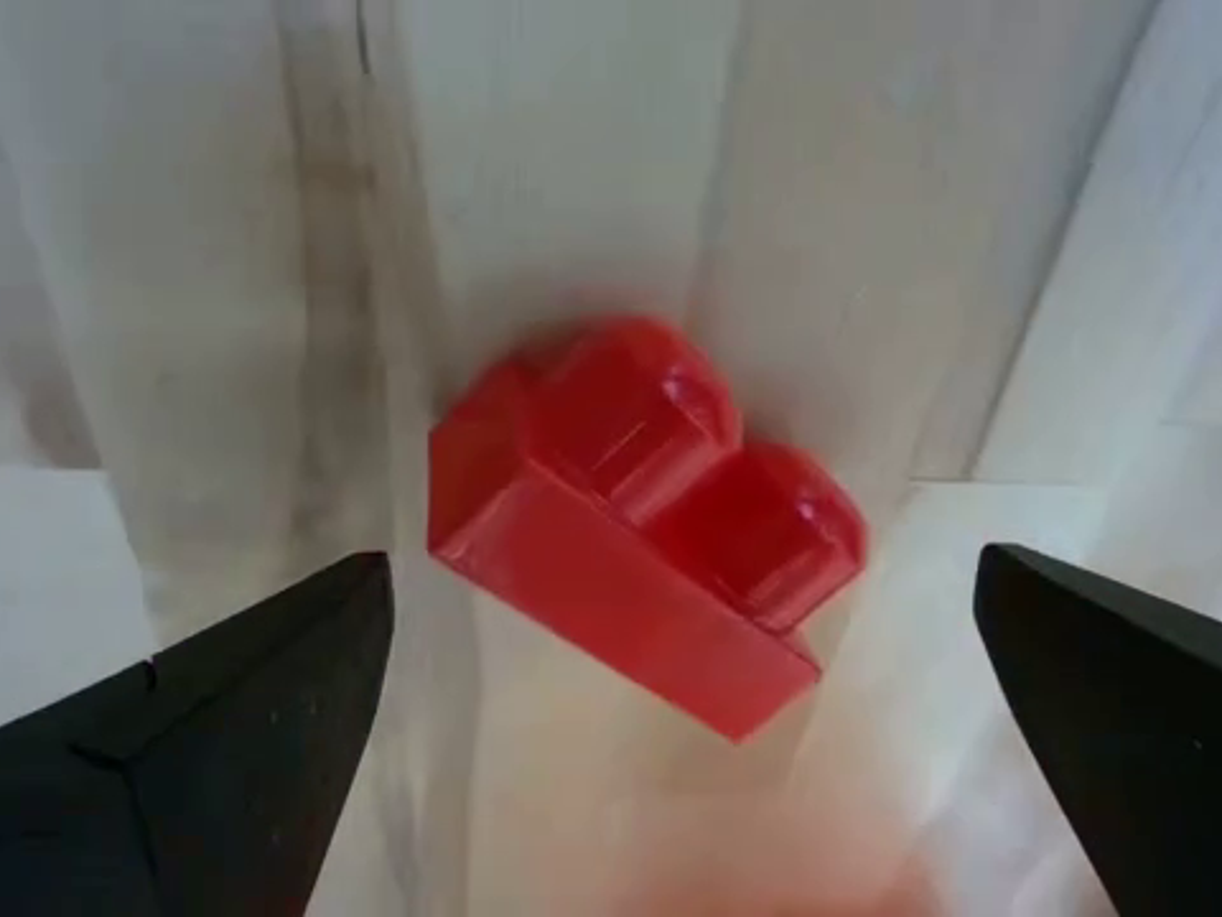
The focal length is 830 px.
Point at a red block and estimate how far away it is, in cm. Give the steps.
Position in the image: (663, 533)
Edge pixels: (470, 392), (816, 607)
Apparent size = √((816 − 470)² + (607 − 392)²) = 407 px
Real size ≈ 6.0 cm
Depth = focal length × real size / apparent size = 830 × 6.0 / 407 = 12.2 cm
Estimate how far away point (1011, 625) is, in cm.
9.9
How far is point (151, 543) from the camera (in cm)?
14.0
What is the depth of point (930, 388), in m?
0.140
